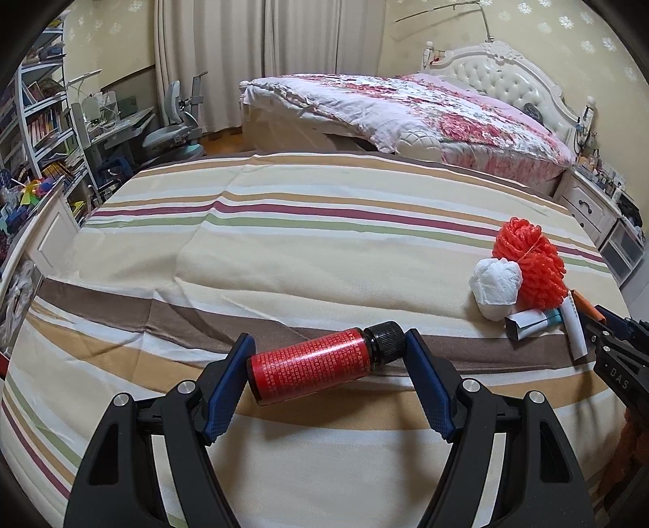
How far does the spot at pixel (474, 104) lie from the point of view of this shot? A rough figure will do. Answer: Somewhere near 1.2 m.
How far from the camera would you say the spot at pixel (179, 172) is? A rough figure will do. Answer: Roughly 0.3 m from the viewpoint.
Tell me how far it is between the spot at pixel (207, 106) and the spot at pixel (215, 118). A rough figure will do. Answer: They're about 0.2 m apart.
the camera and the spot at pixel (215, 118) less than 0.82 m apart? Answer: Nope
